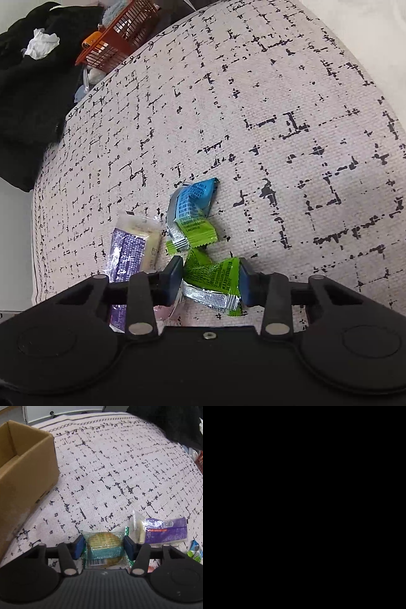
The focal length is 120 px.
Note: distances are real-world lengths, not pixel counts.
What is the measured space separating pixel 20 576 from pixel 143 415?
53.2 centimetres

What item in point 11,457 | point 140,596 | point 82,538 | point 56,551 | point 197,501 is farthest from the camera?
point 197,501

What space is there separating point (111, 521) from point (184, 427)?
46.6 centimetres

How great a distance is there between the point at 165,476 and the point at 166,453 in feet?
0.338

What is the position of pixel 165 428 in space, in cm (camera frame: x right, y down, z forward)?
(24.1, -30.8, 32.0)

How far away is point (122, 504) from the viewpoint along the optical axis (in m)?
0.194

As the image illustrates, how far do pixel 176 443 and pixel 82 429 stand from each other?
0.337m

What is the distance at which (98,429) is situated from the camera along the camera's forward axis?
266 mm

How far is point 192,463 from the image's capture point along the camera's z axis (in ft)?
1.000

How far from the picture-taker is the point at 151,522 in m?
0.157

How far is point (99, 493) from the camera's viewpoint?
193 mm

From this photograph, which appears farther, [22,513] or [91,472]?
[91,472]

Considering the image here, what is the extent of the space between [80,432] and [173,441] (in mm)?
332

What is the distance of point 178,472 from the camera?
261 millimetres

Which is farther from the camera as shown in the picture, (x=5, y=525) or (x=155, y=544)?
(x=155, y=544)

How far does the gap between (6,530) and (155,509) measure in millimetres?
244

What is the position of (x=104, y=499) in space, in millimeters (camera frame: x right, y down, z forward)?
(5, -12, 191)

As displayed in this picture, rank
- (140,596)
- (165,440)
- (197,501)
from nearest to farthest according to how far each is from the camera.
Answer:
(140,596), (197,501), (165,440)

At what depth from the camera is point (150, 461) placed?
0.826 feet

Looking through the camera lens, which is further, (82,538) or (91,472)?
(91,472)

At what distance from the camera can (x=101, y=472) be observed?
0.687 feet

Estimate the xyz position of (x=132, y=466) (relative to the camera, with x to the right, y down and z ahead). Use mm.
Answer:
(65, -88, 232)

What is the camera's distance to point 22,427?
0.113m
